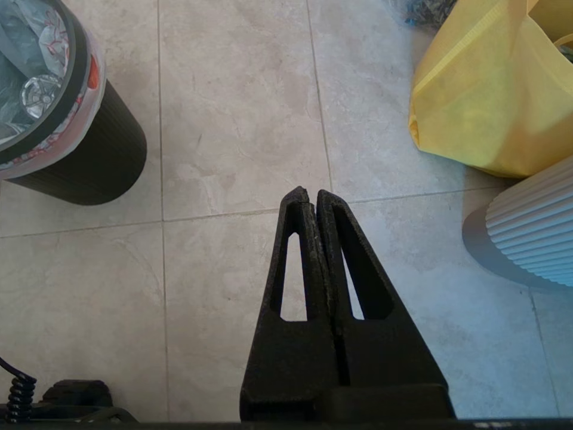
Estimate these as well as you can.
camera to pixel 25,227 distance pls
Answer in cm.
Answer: About 68.3 cm
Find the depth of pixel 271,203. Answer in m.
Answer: About 0.681 m
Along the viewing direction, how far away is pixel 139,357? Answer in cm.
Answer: About 62.6 cm
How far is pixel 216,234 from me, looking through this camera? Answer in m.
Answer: About 0.671 m
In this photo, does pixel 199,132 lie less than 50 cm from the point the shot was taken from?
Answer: No
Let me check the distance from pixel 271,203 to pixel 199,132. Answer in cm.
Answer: About 19.1 cm
